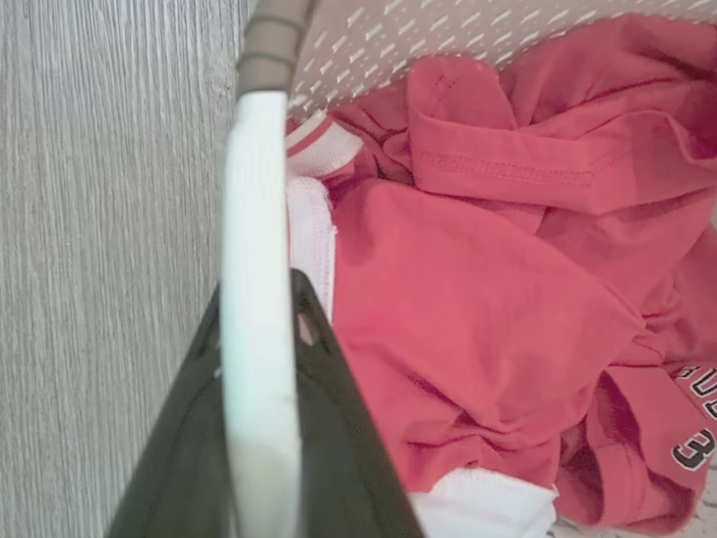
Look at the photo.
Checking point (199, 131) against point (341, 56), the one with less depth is point (341, 56).
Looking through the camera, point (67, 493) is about 0.213 metres away.
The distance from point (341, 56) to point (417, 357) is 0.116 metres.
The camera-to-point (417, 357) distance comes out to 0.195 metres.
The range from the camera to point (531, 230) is 0.221 metres.
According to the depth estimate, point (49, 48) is 0.192 metres from the camera.
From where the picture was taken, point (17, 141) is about 0.191 metres away.
